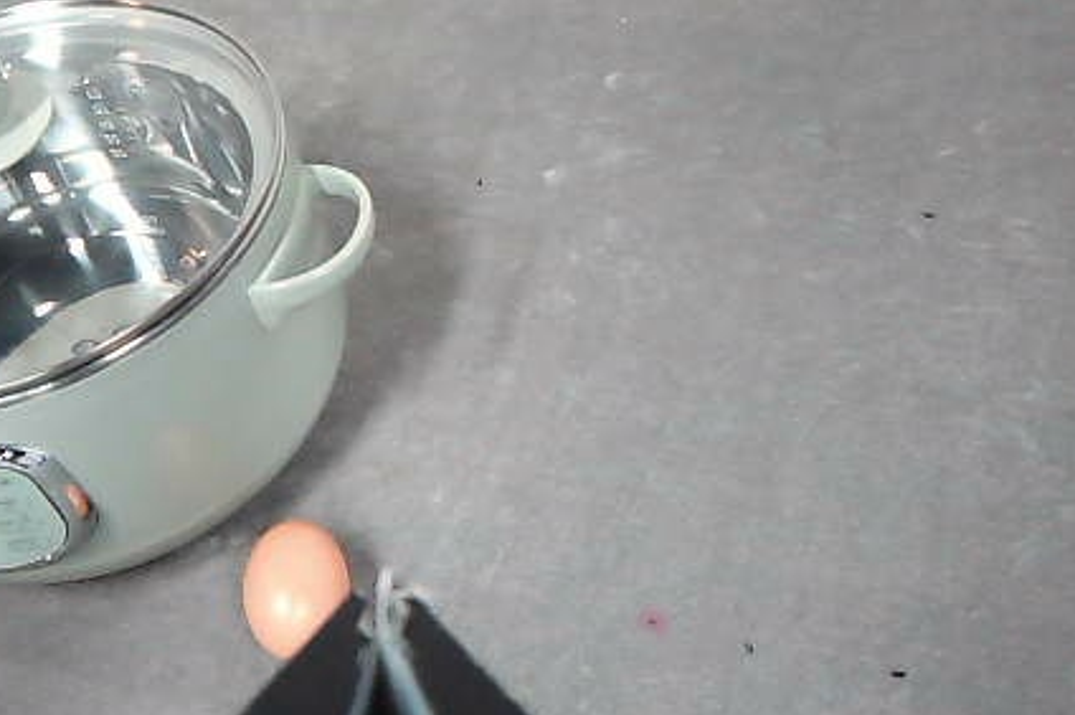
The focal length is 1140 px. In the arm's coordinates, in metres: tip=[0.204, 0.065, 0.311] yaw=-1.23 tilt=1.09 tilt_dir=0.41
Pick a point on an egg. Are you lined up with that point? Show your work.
Egg: at (297, 576)
Spot straight below the gripper: below the picture
Offset right in the picture ≈ -0.070 m
Offset up in the picture ≈ 0.169 m
Picture right, in the arm's axes = (cos(yaw), sin(yaw)) = (cos(-1.23), sin(-1.23)) = (0.334, -0.942)
Picture up, in the arm's axes = (-sin(yaw), cos(yaw)) = (0.942, 0.334)
Move = offset right · picture right + offset up · picture up = -0.070 · (0.334, -0.942) + 0.169 · (0.942, 0.334) = (0.136, 0.122) m
New position = tip + move = (0.204, 0.065) + (0.136, 0.122) = (0.340, 0.187) m
Distance to move = √(0.136² + 0.122²) = 0.183 m
Lined up (within 0.02 m)? 0.183 ≥ 0.02, so no
